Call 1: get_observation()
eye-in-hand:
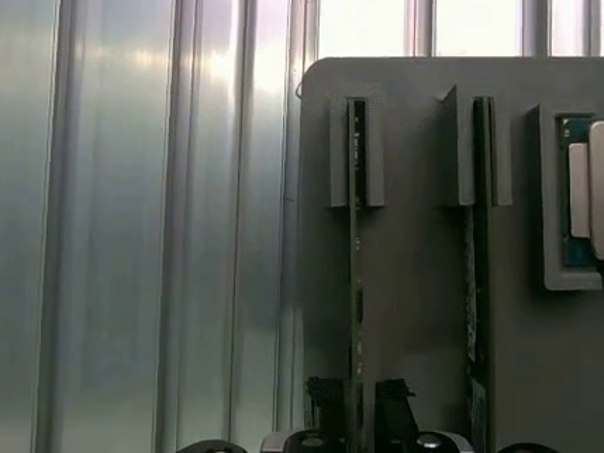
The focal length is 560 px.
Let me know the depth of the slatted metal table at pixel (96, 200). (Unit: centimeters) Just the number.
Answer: 18.8
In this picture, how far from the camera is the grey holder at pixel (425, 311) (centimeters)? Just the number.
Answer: 17.7
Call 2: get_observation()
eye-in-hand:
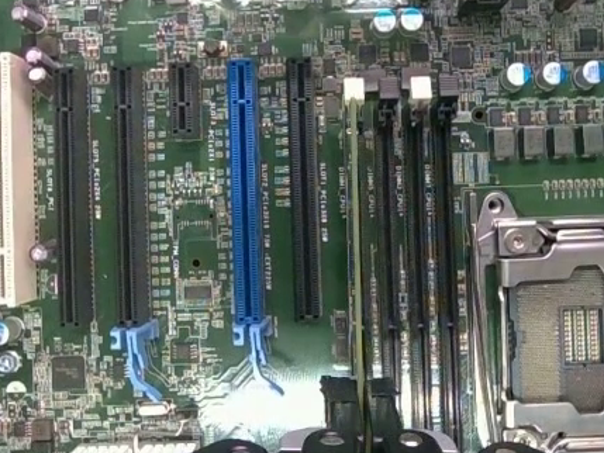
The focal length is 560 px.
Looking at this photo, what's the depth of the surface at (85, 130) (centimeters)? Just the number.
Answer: 20.0
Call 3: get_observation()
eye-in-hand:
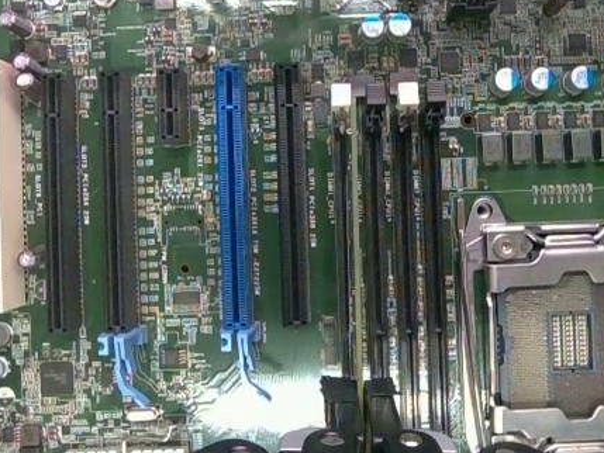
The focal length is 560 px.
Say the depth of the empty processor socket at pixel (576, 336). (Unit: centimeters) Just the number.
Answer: 19.0
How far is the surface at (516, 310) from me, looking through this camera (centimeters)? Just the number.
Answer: 19.1
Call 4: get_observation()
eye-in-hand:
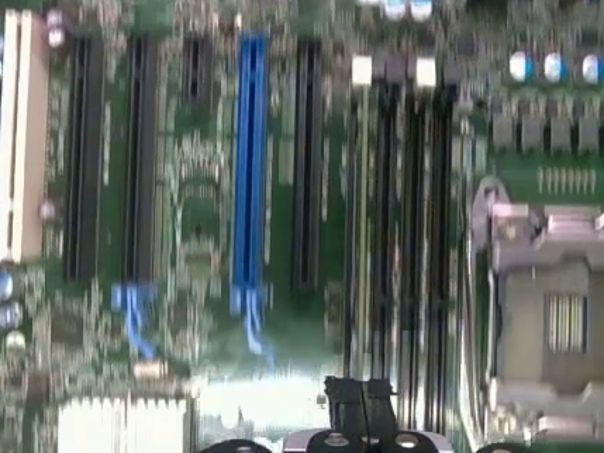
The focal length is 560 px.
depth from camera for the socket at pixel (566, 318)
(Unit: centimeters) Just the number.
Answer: 19.7
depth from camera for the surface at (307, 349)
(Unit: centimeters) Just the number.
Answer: 20.6
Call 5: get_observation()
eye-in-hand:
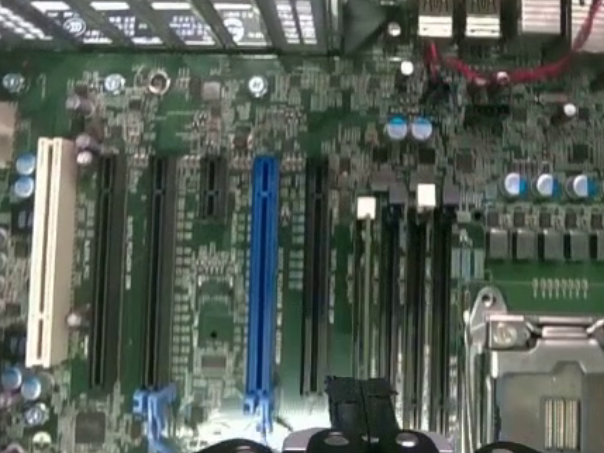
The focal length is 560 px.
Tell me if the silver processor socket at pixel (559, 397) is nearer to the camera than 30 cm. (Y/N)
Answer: Y
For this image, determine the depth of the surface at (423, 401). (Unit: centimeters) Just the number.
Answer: 21.5
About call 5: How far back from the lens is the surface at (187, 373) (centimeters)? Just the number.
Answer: 22.4
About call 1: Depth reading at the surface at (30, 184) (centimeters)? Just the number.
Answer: 18.9
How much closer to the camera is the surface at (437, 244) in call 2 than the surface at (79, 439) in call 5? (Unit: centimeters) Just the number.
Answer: 3.3
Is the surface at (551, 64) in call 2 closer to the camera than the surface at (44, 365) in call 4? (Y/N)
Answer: Y
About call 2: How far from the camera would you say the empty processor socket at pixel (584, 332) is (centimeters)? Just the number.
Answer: 19.1
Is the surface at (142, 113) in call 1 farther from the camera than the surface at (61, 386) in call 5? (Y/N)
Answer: N
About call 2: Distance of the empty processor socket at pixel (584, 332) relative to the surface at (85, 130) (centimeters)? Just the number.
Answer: 19.1
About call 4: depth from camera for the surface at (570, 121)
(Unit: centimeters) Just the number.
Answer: 19.4
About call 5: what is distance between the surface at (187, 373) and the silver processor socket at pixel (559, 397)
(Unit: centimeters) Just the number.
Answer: 14.4
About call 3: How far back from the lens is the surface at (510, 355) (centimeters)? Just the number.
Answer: 19.2
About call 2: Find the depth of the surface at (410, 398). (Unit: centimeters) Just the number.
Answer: 19.6
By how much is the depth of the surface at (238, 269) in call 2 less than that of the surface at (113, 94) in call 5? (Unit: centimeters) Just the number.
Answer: 3.4
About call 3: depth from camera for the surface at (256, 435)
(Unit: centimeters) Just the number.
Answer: 20.2
